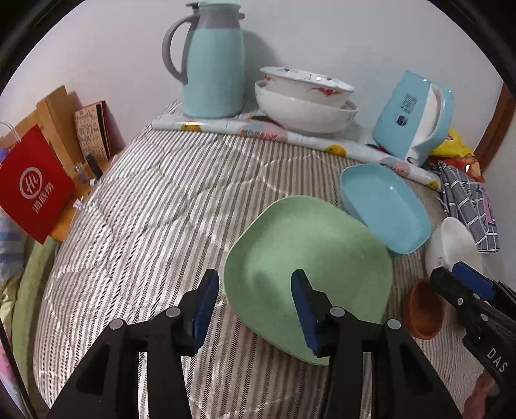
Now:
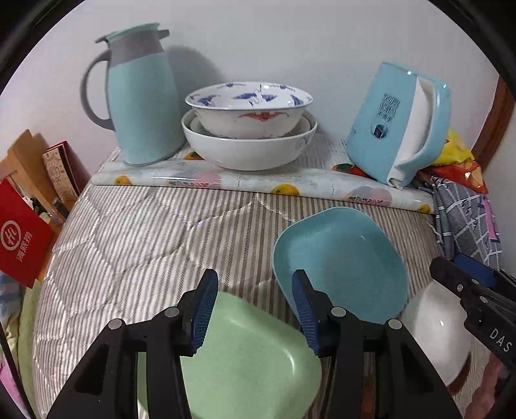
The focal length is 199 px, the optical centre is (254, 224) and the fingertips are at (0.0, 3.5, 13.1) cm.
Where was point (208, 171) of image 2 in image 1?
[274, 127]
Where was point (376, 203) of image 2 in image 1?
[399, 171]
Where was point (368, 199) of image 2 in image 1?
[393, 167]
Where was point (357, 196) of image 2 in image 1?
[386, 163]
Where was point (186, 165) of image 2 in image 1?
[252, 122]
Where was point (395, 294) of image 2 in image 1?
[422, 230]
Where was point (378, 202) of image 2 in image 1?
[400, 171]
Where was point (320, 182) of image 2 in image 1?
[360, 148]
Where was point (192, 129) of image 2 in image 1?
[263, 94]
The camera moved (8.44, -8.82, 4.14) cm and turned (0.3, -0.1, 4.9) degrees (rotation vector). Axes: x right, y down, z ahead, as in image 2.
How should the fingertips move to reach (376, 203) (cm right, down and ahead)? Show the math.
In image 1: (399, 171)
Lens distortion: too large to triangulate
Depth ≈ 24.9 cm
Right of the camera ≈ 17.7 cm
Down from the camera ≈ -3.1 cm
Offset = (right, down, depth) - fingertips = (17.7, -3.1, 24.9) - (0.0, 3.5, 13.1) = (17.7, -6.6, 11.8) cm
Between the fingers? no
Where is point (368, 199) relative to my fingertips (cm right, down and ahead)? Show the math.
In image 1: (393, 167)
Lens distortion: too large to triangulate
Depth ≈ 24.5 cm
Right of the camera ≈ 16.0 cm
Down from the camera ≈ -3.5 cm
Offset = (right, down, depth) - fingertips = (16.0, -3.5, 24.5) - (0.0, 3.5, 13.1) = (16.0, -7.0, 11.4) cm
Between the fingers? no
